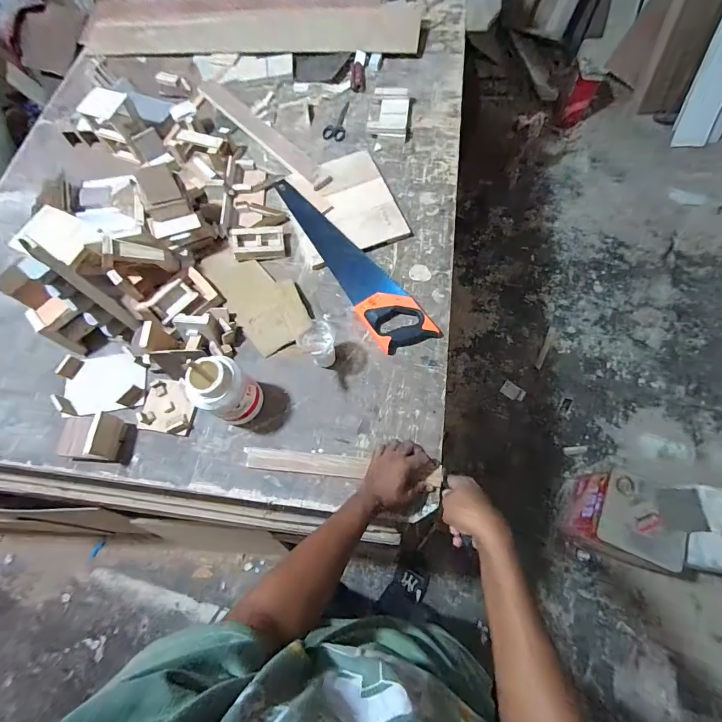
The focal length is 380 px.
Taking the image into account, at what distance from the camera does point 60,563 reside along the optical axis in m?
1.555

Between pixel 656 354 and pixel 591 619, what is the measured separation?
1.076 m

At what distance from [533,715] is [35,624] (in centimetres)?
182.1

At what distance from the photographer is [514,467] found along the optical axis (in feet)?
4.845

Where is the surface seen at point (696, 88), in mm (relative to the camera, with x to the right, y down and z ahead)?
(1679, -1361, 1936)

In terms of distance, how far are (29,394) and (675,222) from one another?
2598 mm

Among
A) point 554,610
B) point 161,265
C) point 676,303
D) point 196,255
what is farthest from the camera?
point 676,303

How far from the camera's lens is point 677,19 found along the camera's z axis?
1.916 meters

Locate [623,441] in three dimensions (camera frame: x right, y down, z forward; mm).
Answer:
(1042, 322, 1490)

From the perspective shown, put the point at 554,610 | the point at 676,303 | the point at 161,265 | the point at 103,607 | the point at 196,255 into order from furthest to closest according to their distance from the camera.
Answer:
the point at 676,303
the point at 103,607
the point at 554,610
the point at 196,255
the point at 161,265

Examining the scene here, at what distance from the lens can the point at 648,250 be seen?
1.807 meters

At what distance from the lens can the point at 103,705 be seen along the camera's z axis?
0.753ft

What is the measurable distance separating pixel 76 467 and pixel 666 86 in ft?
9.937

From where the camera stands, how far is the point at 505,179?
200.8 centimetres

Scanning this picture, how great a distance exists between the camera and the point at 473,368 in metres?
1.628

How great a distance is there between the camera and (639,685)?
1.176 metres

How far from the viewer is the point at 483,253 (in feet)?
6.163

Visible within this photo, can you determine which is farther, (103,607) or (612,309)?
(612,309)

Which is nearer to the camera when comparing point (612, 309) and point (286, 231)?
point (286, 231)

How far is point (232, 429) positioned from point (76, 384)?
361 mm

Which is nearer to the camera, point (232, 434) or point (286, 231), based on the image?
point (232, 434)

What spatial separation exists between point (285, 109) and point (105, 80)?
0.494 meters

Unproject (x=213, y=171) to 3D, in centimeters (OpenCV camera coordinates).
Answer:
(-36.3, -46.4, 94.4)
